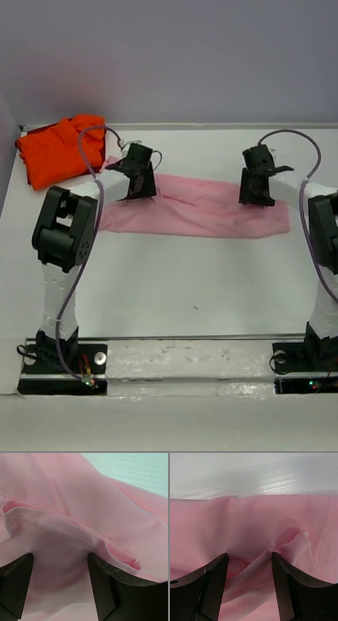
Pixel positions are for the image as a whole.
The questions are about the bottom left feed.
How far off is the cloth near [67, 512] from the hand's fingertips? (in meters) approximately 0.046 metres
